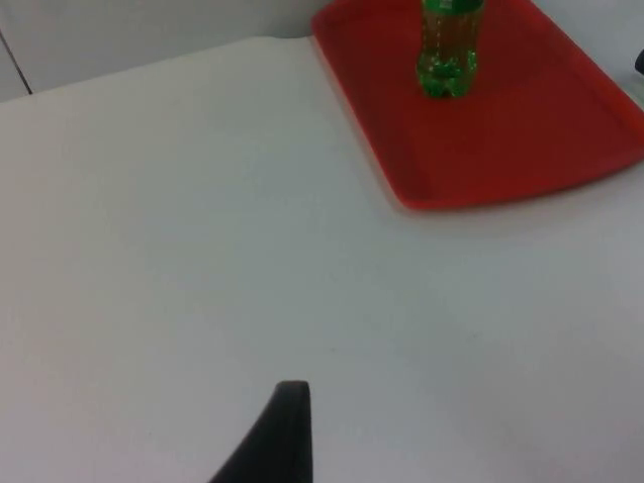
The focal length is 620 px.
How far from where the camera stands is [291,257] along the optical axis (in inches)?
20.60

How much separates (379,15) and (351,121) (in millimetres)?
196

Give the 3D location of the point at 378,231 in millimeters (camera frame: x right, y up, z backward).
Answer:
(49, 8, -536)

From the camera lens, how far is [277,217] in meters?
0.555

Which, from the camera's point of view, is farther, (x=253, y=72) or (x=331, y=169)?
(x=253, y=72)

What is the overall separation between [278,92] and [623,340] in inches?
16.64

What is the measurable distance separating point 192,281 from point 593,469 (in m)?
0.323

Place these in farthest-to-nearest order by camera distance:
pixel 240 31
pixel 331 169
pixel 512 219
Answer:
pixel 240 31, pixel 331 169, pixel 512 219

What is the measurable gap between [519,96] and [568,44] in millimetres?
99

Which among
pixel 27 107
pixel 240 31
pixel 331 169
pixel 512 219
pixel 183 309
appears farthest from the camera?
pixel 240 31

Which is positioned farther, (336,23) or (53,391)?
(336,23)

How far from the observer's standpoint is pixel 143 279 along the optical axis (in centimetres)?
51.7

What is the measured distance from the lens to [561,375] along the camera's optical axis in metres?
0.434

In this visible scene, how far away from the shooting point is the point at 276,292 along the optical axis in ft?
1.637

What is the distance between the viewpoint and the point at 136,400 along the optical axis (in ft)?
1.454

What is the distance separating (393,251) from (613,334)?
17.6cm

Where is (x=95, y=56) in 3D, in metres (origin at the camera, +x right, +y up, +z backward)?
(-0.251, 0.205, -0.699)

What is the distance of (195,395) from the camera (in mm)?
443

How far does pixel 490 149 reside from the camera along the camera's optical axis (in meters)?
0.591

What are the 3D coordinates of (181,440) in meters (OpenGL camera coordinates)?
(-0.095, -0.135, -0.421)

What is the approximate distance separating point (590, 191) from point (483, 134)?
4.48 inches

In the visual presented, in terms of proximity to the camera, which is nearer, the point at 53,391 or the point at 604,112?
the point at 53,391

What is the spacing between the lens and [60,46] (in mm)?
678
